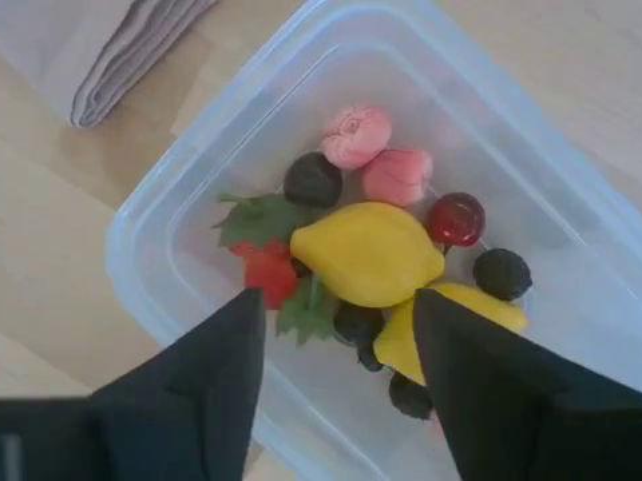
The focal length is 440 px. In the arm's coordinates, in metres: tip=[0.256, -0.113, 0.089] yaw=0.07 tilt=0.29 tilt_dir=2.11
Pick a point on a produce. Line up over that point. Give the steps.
Produce: at (367, 254)
Going straight down, the gripper lands at: (353, 287)
Gap right in the image: about 0.004 m
Gap up in the image: about 0.011 m
Image right, in the arm's axes = (cos(yaw), sin(yaw)) = (cos(0.07), sin(0.07)) = (0.998, 0.070)
Image up, in the arm's axes = (-sin(yaw), cos(yaw)) = (-0.070, 0.998)
Move = gap right * image right + gap up * image up = 0.004 * (0.998, 0.070) + 0.011 * (-0.070, 0.998) = (0.003, 0.011) m
Goal = tip + move = (0.256, -0.113) + (0.003, 0.011) = (0.259, -0.102) m
Length of the move = sqrt(0.003^2 + 0.011^2) = 0.011 m
Already lined up (within 0.02 m)? 0.011 < 0.02, so yes
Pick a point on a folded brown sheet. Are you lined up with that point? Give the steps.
Folded brown sheet: at (107, 54)
Going straight down, the gripper lands at: (353, 287)
Gap right in the image: about -0.107 m
Gap up in the image: about 0.091 m
Image right, in the arm's axes = (cos(yaw), sin(yaw)) = (cos(0.07), sin(0.07)) = (0.998, 0.070)
Image up, in the arm's axes = (-sin(yaw), cos(yaw)) = (-0.070, 0.998)
Move = gap right * image right + gap up * image up = -0.107 * (0.998, 0.070) + 0.091 * (-0.070, 0.998) = (-0.113, 0.083) m
Goal = tip + move = (0.256, -0.113) + (-0.113, 0.083) = (0.143, -0.030) m
Length of the move = sqrt((-0.113)^2 + 0.083^2) = 0.140 m
Lined up (within 0.02 m)? 0.140 >= 0.02, so no
